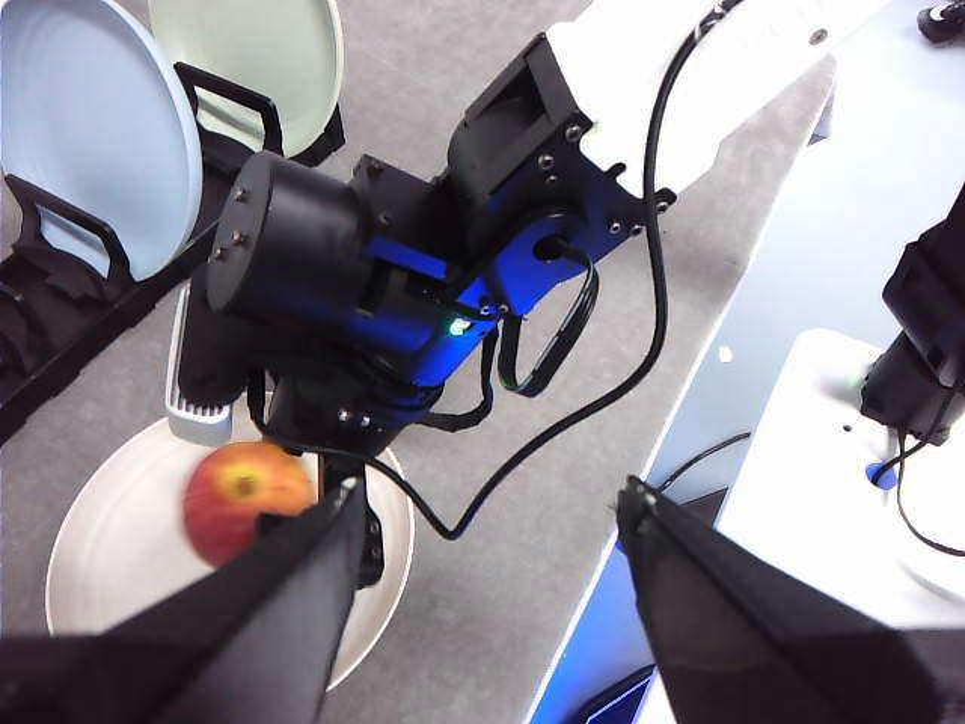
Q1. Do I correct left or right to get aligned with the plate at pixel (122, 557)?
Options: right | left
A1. left

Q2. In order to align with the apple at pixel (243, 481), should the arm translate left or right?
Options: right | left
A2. left

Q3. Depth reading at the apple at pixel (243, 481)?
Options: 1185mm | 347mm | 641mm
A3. 347mm

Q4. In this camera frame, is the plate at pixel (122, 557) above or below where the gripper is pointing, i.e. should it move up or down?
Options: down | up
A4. down

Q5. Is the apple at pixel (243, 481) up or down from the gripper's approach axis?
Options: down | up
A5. down

